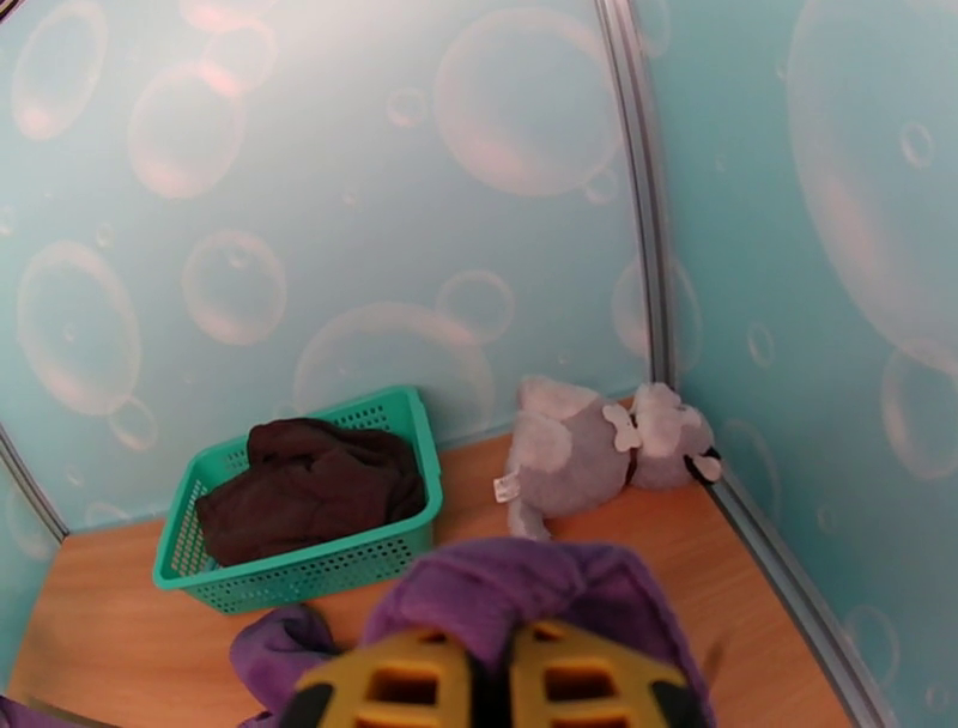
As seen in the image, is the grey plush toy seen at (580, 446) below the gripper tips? Nope.
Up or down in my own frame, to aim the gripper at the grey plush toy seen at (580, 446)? Down.
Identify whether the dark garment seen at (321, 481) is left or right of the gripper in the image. Left.
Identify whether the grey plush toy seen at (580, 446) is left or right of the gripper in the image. Right.
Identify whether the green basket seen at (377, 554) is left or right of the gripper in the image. Left.
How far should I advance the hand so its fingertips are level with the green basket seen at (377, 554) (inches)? 10.8in.
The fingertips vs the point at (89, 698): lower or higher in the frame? Higher.
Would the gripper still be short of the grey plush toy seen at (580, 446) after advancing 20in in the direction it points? Nope.
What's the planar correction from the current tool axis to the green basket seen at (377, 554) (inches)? Left 4.5in / down 11.1in.
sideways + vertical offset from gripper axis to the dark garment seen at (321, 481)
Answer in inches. Left 7.0in / down 9.3in.
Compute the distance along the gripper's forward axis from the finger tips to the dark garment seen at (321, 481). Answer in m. 0.331m.
